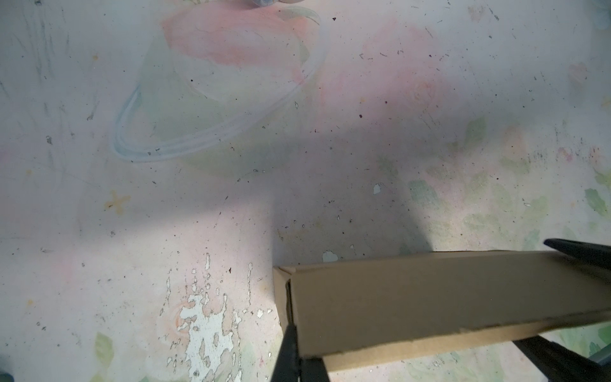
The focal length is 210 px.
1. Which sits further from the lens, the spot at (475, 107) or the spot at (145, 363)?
spot at (475, 107)
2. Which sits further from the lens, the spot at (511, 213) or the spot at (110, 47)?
spot at (511, 213)
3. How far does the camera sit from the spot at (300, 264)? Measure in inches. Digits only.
10
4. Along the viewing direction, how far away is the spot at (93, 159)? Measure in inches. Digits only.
9
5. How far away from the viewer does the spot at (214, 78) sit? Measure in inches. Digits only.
10
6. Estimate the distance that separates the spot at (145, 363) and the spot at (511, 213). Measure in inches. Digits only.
19
